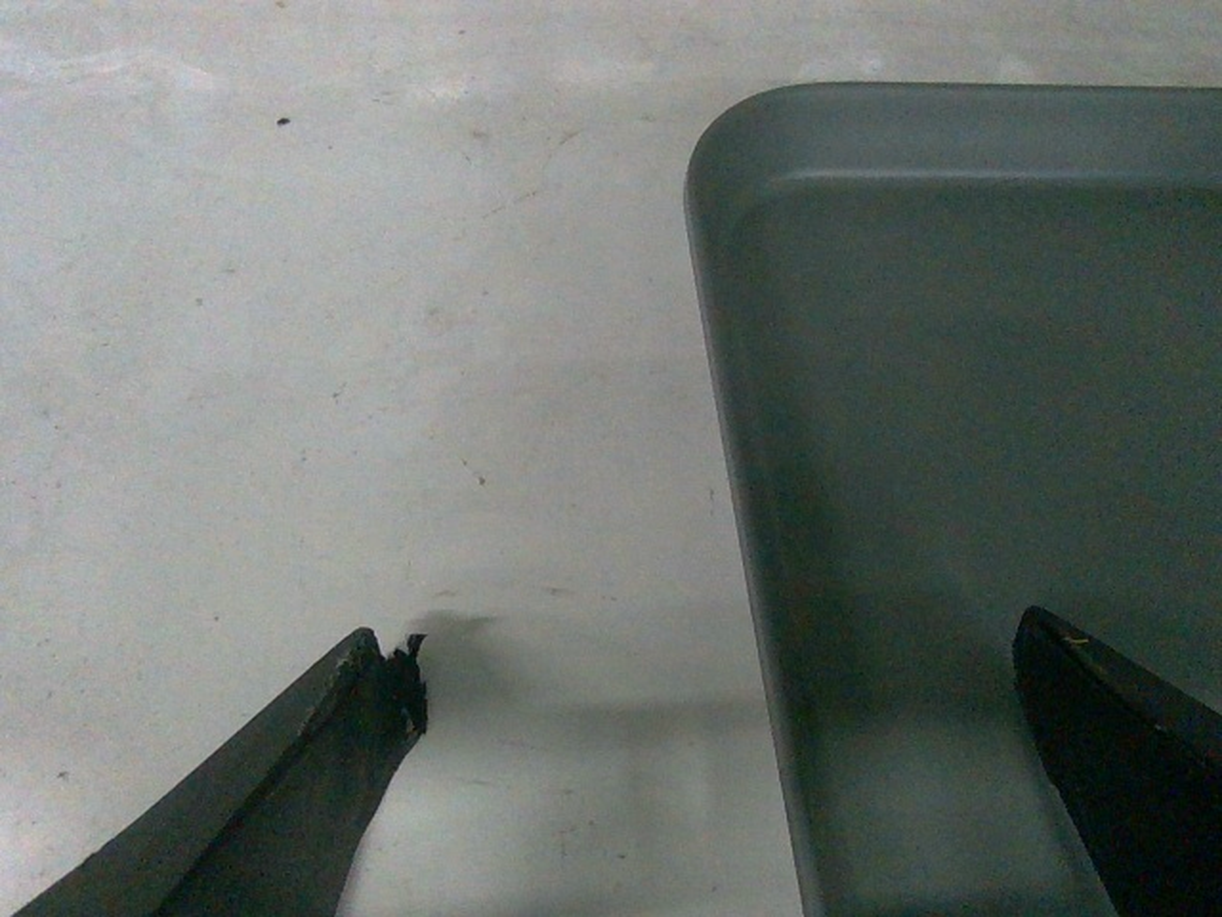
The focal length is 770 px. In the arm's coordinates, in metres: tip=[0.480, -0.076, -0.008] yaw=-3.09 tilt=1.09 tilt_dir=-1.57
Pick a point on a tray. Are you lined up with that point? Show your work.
Tray: at (961, 281)
Where the gripper would land if lowered vertically: (682, 665)
Error right in the image: about 0.059 m
Error up in the image: about 0.076 m
Image right, in the arm's axes = (cos(yaw), sin(yaw)) = (cos(-3.09), sin(-3.09)) = (-0.999, -0.052)
Image up, in the arm's axes = (-sin(yaw), cos(yaw)) = (0.052, -0.999)
Move = error right * image right + error up * image up = 0.059 * (-0.999, -0.052) + 0.076 * (0.052, -0.999) = (-0.055, -0.079) m
Target = tip + move = (0.480, -0.076) + (-0.055, -0.079) = (0.425, -0.155) m
Distance to move = sqrt((-0.055)^2 + (-0.079)^2) = 0.096 m
Lined up (within 0.02 m)? 0.096 >= 0.02, so no
